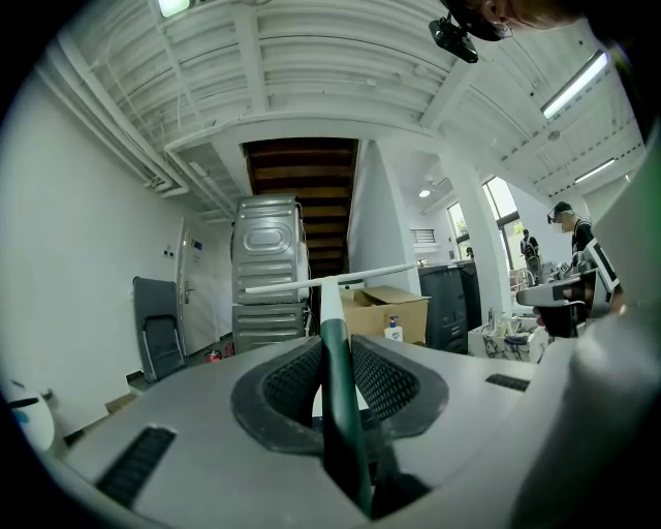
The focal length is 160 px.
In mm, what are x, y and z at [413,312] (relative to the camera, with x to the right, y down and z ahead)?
(462, 287, 808)

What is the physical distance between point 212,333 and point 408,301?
10.298ft

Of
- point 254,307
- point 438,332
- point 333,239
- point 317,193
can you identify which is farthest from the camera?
point 333,239

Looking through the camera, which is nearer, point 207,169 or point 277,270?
point 277,270

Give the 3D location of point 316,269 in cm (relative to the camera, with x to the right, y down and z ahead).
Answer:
(-29.2, 12.7, 283.7)

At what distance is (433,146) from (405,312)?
73.73 inches

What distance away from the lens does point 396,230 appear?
1.25 meters

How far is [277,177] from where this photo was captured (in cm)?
160.1

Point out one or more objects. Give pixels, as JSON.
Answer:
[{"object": "squeegee", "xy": [332, 341]}]

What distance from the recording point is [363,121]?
1.13m

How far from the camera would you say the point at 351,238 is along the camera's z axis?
2660mm

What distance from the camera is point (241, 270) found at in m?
1.00

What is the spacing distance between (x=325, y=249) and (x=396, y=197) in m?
1.61

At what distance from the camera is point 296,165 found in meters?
1.65

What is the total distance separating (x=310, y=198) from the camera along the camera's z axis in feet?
6.19

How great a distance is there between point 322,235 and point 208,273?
2.17 meters

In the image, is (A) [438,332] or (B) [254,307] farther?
(A) [438,332]

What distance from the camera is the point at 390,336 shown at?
710 millimetres
